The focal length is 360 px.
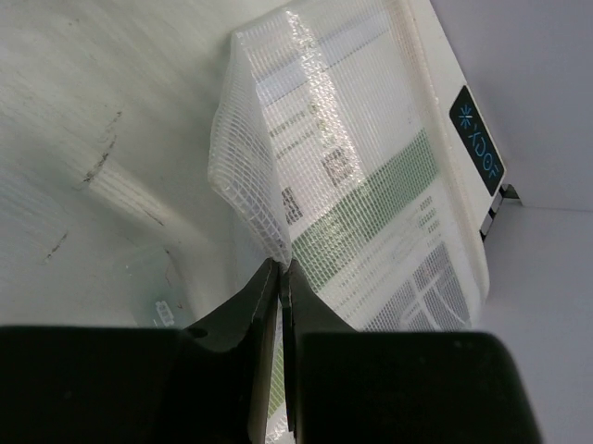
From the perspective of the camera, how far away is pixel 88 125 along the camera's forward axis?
14.0 centimetres

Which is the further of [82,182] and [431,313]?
[431,313]

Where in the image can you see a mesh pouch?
(352, 185)

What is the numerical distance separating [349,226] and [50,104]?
0.543 ft

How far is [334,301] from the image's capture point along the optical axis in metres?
0.23

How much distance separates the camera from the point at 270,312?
0.09 meters

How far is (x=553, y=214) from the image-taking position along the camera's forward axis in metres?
0.37

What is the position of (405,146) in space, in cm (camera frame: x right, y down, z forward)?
(7.6, -5.7, 25.4)

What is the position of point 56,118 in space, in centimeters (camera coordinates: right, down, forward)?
(-9.0, -4.1, 13.4)

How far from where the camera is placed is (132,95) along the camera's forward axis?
14.8 centimetres

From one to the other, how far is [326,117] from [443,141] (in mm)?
120

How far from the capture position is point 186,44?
15.8 centimetres

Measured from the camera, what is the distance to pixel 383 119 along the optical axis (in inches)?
9.32

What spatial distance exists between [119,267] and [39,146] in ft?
0.18

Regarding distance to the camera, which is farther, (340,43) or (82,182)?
(340,43)

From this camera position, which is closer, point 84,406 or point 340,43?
point 84,406

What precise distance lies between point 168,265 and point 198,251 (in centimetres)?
1.6

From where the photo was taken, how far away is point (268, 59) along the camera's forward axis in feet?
0.60
